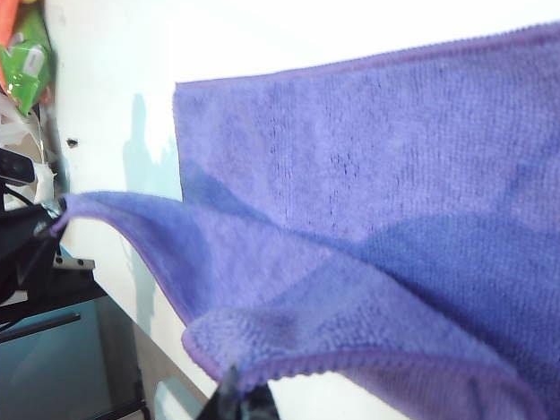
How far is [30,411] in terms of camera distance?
3.091 meters

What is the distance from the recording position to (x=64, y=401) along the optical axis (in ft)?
10.692

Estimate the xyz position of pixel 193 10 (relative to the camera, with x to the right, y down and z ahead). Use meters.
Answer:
(-0.061, -0.140, 0.288)

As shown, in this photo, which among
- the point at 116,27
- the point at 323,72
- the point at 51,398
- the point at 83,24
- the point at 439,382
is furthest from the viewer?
the point at 51,398

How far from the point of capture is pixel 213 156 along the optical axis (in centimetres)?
29.2

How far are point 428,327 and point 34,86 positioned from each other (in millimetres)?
722

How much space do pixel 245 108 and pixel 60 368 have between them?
364.8cm

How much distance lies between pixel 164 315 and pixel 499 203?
37.5cm

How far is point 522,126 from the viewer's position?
0.132 metres

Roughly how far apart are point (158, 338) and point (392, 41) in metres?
0.413

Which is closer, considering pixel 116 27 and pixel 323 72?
pixel 323 72

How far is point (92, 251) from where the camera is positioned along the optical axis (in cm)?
66.2

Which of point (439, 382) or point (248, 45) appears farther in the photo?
point (248, 45)

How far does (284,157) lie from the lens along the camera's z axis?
227mm

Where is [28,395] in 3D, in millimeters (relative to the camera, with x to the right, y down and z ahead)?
(-1884, 1389, 3075)

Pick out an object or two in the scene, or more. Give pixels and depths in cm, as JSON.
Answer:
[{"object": "cloth", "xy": [397, 175], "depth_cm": 17.3}]

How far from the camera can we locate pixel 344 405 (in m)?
0.225

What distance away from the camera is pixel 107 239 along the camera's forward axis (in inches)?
22.70
